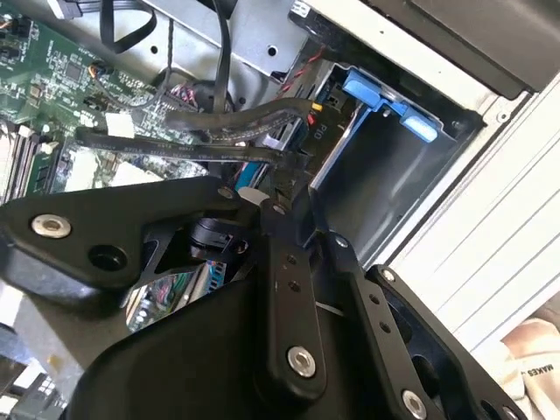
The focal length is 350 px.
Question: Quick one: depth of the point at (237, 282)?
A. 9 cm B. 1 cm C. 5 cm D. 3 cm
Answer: A.

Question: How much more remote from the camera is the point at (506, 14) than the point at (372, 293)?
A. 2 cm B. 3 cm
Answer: B.

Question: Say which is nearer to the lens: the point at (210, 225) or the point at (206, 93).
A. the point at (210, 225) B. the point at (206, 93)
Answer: A.

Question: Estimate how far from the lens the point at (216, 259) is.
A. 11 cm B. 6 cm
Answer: A.

